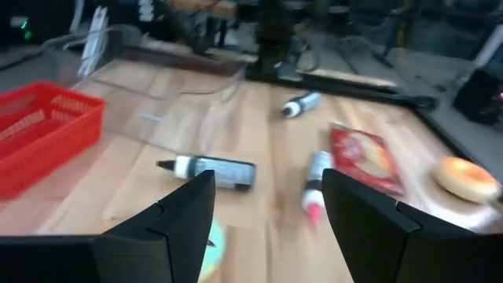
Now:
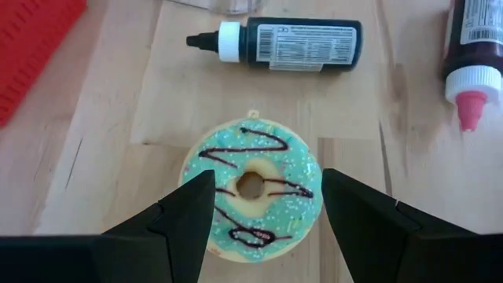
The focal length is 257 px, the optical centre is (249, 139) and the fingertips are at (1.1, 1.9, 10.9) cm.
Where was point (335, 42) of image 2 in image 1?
[240, 171]
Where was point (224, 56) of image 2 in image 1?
[177, 174]
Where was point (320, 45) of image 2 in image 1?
[231, 172]
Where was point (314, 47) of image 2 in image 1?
[228, 173]
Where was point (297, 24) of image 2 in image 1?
[220, 161]
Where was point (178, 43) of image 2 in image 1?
[151, 164]
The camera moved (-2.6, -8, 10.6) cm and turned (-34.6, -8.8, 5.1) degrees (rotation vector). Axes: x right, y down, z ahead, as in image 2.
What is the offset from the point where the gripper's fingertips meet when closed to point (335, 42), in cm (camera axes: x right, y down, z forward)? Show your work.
Same point in image 1: (240, 171)
Lens distortion: small
Corrected for the turn = (240, 171) rotated by (34.6, 8.8, -5.1) degrees = (278, 4)
Parallax in x = 278 - 335 = -57 px
Pixels from centre = 278 - 249 = 29 px
Depth = (focal length * move right - pixels from centre * move ahead) / parallax = (257 * (-2.6) - 29 * 10.6) / (-57) = (-668.2 - 307.4) / (-57) = -975.6 / (-57) = 17.1 cm
Right of the camera = (x - centre x) * depth / focal length = (335 - 249) * 17.1 / 257 = 5.7 cm
Down from the camera = (y - centre y) * depth / focal length = (42 - 139) * 17.1 / 257 = -6.5 cm
Offset = (right, down, depth) - fingertips = (5.7, -6.5, 17.1) - (1.1, 1.9, 10.9) = (4.6, -8.4, 6.2) cm
Between the fingers? no
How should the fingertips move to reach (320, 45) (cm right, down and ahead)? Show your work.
Same point in image 1: (231, 172)
Lens distortion: small
Corrected for the turn = (231, 172) rotated by (34.6, 8.8, -5.1) degrees = (268, 6)
Parallax in x = 268 - 320 = -52 px
Pixels from centre = 268 - 249 = 19 px
Depth = (focal length * move right - pixels from centre * move ahead) / parallax = (257 * (-2.6) - 19 * 10.6) / (-52) = (-668.2 - 201.4) / (-52) = -869.6 / (-52) = 16.7 cm
Right of the camera = (x - centre x) * depth / focal length = (320 - 249) * 16.7 / 257 = 4.6 cm
Down from the camera = (y - centre y) * depth / focal length = (45 - 139) * 16.7 / 257 = -6.1 cm
Offset = (right, down, depth) - fingertips = (4.6, -6.1, 16.7) - (1.1, 1.9, 10.9) = (3.5, -8.0, 5.8) cm
Between the fingers? no
